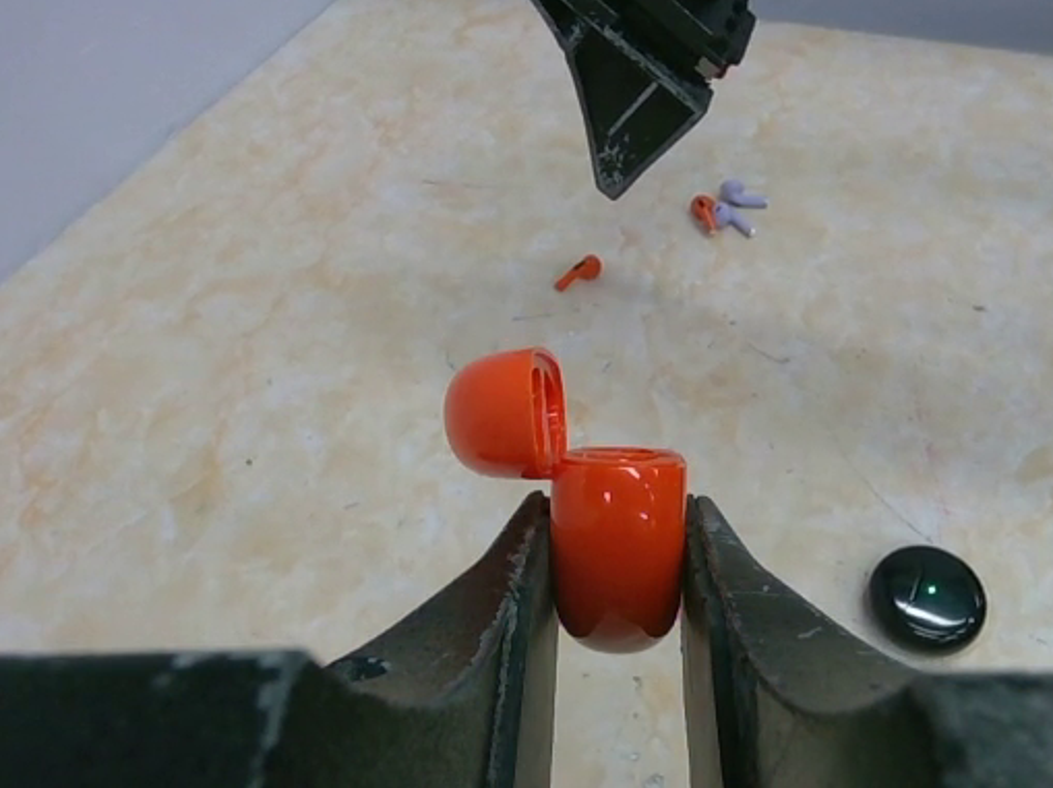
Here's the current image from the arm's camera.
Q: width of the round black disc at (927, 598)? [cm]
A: 4.8 cm
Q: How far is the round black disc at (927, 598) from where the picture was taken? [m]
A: 0.340 m
